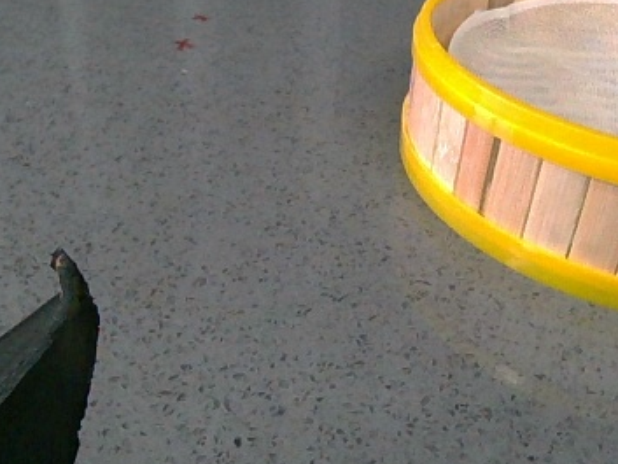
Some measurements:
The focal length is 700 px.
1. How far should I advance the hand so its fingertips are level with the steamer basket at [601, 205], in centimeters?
I'd say 12.5 cm.
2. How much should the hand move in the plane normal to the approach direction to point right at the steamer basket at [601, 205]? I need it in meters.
The gripper should go 0.090 m to the right and 0.066 m down.
